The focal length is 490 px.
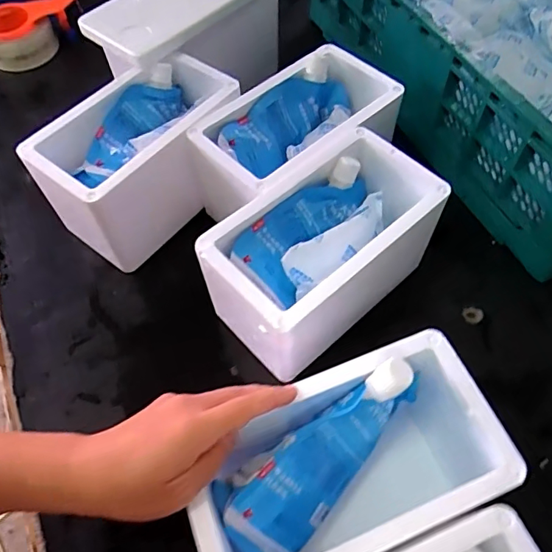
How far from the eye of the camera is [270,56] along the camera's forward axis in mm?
741

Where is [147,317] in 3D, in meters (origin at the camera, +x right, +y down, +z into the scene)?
(-0.146, 0.047, 0.561)

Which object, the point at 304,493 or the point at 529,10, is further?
the point at 529,10

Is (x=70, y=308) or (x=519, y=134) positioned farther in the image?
(x=70, y=308)

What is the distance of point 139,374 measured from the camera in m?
0.522

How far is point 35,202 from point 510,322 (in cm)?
60.3

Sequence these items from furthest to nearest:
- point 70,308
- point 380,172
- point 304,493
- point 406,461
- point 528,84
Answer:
1. point 528,84
2. point 70,308
3. point 380,172
4. point 406,461
5. point 304,493

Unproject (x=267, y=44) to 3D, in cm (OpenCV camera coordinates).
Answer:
(-1.2, -34.0, 71.4)

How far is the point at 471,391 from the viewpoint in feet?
1.203

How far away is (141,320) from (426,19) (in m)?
0.483

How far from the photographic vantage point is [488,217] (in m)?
0.591

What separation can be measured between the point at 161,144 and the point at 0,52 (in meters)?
0.472

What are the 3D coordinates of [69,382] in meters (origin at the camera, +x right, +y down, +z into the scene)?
(-0.217, 0.112, 0.517)

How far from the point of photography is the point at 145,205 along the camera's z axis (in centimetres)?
54.2

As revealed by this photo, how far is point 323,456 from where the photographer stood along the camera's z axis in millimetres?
386

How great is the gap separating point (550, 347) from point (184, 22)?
0.582 m

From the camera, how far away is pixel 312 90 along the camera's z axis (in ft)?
1.877

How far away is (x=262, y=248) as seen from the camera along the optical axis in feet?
1.552

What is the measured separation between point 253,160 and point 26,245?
0.976 feet

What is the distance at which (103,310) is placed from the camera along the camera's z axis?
56.4 cm

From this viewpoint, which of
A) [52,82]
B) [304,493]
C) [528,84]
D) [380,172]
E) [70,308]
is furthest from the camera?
[52,82]

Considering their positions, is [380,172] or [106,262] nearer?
[380,172]

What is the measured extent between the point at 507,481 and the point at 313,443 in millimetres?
135
